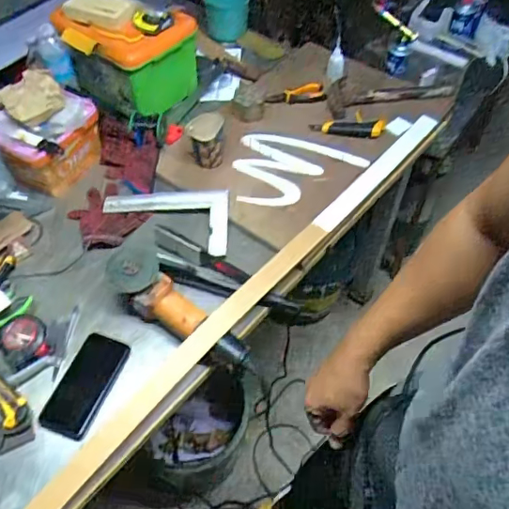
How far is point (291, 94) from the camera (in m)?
1.233
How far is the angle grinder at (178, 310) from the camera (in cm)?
86.3
